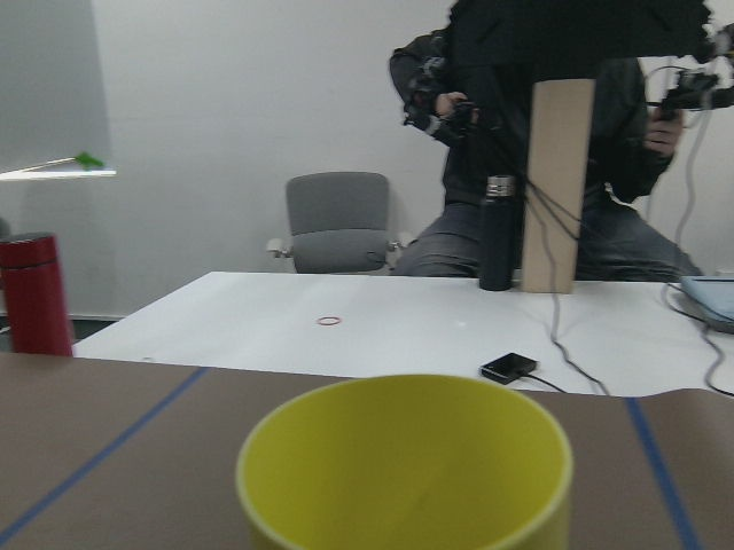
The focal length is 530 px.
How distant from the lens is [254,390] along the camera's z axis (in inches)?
19.61

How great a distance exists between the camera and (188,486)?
0.37 metres

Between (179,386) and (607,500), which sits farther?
(179,386)

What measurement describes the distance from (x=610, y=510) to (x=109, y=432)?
0.38 m

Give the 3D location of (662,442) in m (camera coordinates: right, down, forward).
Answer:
(0.221, 0.124, 0.398)

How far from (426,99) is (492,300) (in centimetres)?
40.6

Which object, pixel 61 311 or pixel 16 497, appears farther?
pixel 61 311

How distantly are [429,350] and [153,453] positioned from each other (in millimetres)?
446

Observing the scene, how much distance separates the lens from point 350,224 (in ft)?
6.00

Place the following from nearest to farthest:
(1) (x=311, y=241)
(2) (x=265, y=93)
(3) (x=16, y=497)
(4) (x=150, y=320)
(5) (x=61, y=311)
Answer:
(3) (x=16, y=497), (5) (x=61, y=311), (4) (x=150, y=320), (1) (x=311, y=241), (2) (x=265, y=93)

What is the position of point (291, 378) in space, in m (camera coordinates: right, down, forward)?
(-0.073, 0.099, 0.519)

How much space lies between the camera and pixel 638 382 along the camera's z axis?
0.65 m

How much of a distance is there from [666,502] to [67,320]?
0.65m

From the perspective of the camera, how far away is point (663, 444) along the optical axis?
39.6 cm

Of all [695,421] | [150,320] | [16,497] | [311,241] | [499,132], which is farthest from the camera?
[311,241]

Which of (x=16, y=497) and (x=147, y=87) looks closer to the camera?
(x=16, y=497)

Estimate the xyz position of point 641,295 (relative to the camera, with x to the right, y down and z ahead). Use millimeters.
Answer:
(480, 31, 930)

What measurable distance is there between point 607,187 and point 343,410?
1.19m

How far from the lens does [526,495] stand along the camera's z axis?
0.439 ft

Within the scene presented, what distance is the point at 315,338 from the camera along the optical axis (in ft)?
2.69

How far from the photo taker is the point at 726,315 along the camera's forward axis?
0.78 meters

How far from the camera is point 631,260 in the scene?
1.06 m

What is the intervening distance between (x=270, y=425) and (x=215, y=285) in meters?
0.97
